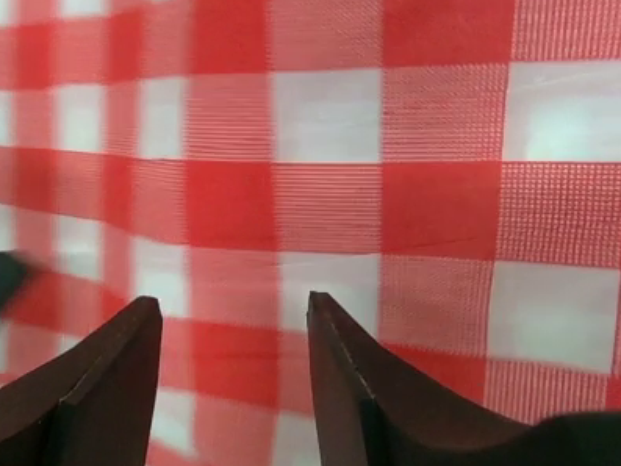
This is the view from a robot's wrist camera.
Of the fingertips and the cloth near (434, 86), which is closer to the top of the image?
the cloth near (434, 86)
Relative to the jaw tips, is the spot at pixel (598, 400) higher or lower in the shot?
lower
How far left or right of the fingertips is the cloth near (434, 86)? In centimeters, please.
5.8 cm right
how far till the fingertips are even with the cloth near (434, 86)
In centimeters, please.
6.8 cm
